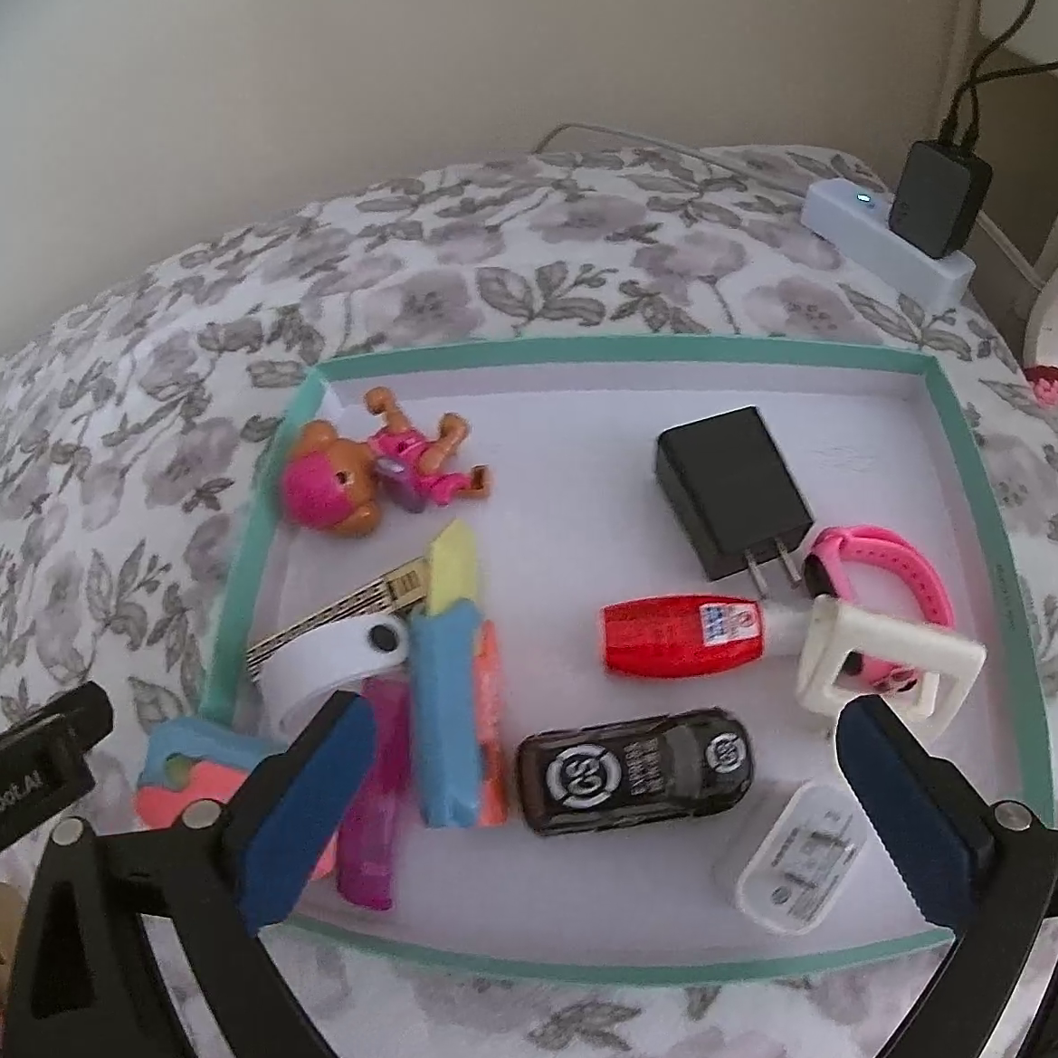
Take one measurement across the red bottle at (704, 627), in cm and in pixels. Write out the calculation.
Real size ≈ 2.6 cm
Endpoints: (704, 595), (704, 675)
Apparent size = 675 − 595 = 80 px
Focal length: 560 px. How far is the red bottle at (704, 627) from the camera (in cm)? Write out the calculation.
Depth = focal length × real size / apparent size = 560 × 2.6 / 80 = 18.2 cm
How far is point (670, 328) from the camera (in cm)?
26.9
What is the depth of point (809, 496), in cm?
21.5
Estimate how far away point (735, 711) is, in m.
0.178
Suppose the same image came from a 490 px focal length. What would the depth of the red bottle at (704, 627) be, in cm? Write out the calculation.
Depth = focal length × real size / apparent size = 490 × 2.6 / 80 = 15.9 cm
